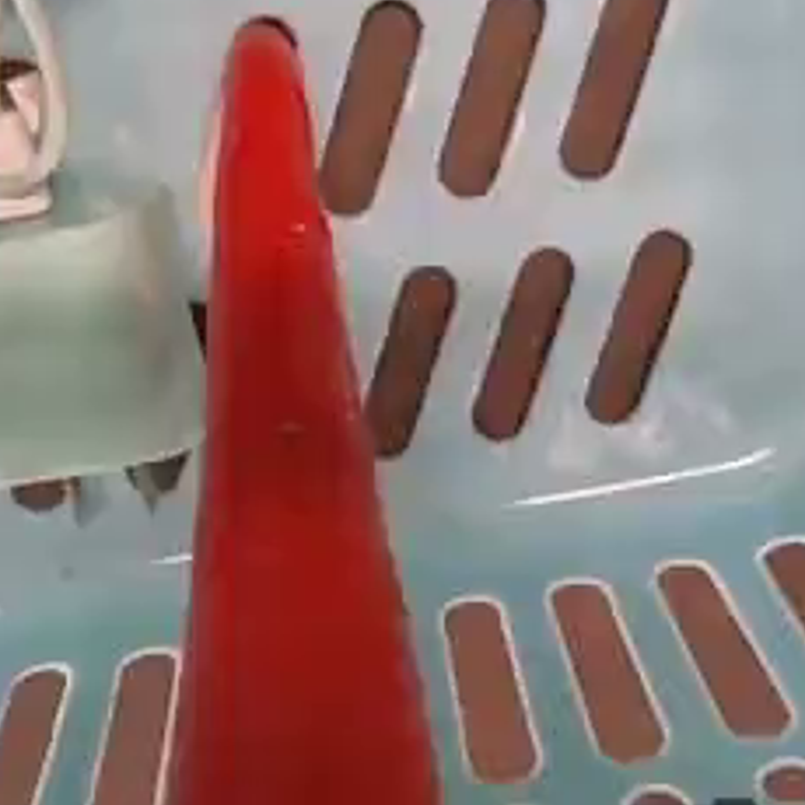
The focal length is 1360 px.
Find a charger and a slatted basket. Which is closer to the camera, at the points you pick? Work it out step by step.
Charger: at (57, 334), depth ≈ 22.1 cm
Slatted basket: at (733, 551), depth ≈ 24.7 cm
Depths: 22.1 < 24.7
Answer: charger
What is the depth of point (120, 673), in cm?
23.8
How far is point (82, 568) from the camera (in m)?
0.259
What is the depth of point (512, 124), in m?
0.241
